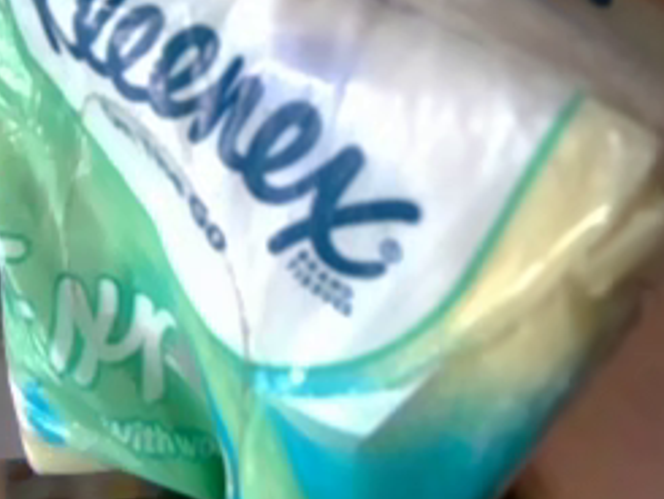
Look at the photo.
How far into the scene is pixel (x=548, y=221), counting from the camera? 5 centimeters.
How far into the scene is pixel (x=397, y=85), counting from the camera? 6 centimeters.
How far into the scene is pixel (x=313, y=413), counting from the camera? 6 centimeters.
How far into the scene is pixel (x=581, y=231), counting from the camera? 5 centimeters.
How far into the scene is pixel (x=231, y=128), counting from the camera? 6 centimeters.
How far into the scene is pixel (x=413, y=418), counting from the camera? 6 centimeters.
